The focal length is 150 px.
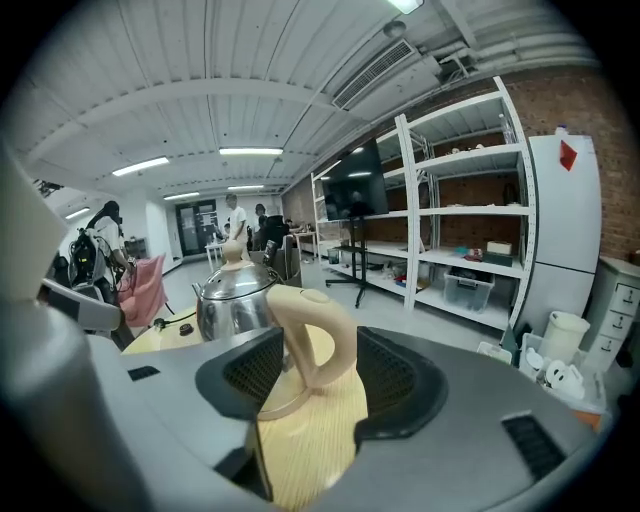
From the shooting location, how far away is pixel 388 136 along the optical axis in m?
1.266

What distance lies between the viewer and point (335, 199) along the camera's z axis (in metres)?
2.006

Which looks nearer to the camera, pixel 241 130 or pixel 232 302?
pixel 232 302

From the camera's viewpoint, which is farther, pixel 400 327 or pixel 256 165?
pixel 256 165

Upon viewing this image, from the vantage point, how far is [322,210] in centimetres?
319.7

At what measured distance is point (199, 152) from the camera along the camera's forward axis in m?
2.426

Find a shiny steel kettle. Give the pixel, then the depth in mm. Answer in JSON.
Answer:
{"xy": [232, 304], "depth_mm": 129}

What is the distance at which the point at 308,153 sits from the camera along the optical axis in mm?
3625

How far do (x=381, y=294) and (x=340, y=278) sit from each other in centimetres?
81.6

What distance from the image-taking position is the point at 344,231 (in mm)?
2513

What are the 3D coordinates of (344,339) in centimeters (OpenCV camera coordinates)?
(2.5, 8.4, 13.2)

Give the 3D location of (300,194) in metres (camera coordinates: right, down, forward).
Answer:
(-0.602, -1.976, 4.924)

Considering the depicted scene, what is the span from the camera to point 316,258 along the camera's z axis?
4087 mm

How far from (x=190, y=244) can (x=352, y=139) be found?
6.398 m

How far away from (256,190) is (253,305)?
237.19 inches

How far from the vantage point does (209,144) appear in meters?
2.271

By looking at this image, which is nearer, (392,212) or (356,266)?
(392,212)

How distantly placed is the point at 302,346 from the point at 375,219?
2565 mm
